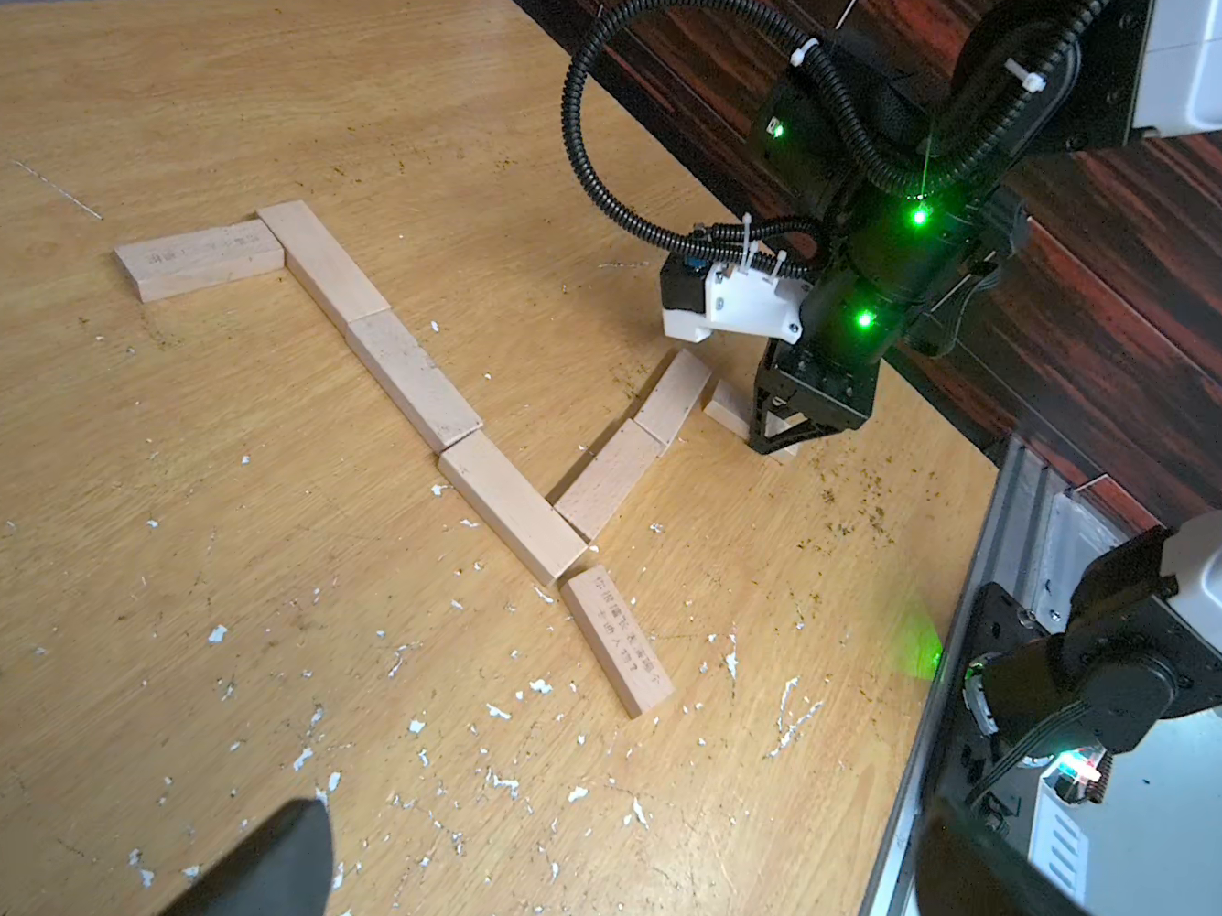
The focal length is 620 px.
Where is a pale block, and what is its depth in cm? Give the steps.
Pixel: (482, 472)
Edge pixels: (455, 445), (567, 567)
Span in the image = sqrt((567 - 455)**2 + (567 - 445)**2) = 166 px
True span ~ 8.9 cm
Depth = focal length * true span / span in the image = 620 * 8.9 / 166 = 33.2 cm
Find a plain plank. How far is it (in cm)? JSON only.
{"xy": [183, 263], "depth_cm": 32.8}
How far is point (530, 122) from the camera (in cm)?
56.2
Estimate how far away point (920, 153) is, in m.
0.29
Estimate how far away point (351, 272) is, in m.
0.37
